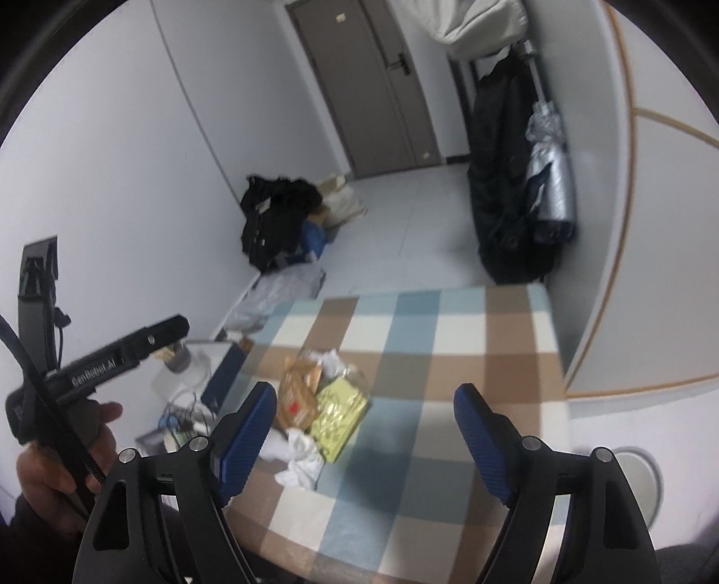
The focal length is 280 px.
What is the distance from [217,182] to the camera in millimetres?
1093

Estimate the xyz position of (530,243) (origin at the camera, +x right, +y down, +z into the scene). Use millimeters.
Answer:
(278, -115, 401)

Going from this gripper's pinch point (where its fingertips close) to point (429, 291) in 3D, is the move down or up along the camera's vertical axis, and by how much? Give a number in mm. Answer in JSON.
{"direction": "up", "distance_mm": 65}

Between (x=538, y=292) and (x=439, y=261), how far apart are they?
2.739ft

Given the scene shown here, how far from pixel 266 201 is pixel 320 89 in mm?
1484

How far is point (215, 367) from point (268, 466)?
767 mm

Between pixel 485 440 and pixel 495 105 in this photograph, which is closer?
pixel 485 440

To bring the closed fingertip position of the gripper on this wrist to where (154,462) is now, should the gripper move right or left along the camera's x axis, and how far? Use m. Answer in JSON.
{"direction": "left", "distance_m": 0.069}

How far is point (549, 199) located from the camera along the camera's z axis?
305 mm

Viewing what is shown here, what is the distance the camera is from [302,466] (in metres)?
0.235

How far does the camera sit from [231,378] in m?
0.792

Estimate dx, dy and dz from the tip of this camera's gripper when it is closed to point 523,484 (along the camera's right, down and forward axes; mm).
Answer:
(42, 11, -73)

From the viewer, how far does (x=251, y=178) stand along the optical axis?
1.214m

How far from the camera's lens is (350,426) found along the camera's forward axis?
26.4 cm

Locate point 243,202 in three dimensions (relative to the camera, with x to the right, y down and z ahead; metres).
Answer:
(-0.635, -0.560, 1.245)

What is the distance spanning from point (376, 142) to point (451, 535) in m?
2.548

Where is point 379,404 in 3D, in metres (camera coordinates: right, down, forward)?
(0.013, 0.102, 0.291)

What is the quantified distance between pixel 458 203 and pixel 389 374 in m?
1.447

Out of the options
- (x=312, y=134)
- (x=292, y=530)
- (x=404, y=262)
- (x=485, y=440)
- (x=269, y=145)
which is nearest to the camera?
(x=485, y=440)

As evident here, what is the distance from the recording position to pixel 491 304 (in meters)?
0.334

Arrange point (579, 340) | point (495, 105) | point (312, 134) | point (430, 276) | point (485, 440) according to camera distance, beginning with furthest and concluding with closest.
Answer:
point (312, 134), point (430, 276), point (579, 340), point (495, 105), point (485, 440)

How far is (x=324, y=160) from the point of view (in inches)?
80.52

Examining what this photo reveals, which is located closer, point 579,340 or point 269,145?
point 579,340

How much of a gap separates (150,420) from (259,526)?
0.923 metres

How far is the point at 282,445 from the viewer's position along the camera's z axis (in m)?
0.253

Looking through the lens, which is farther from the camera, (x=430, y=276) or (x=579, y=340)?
(x=430, y=276)

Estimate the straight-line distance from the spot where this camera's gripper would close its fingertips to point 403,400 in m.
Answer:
0.172
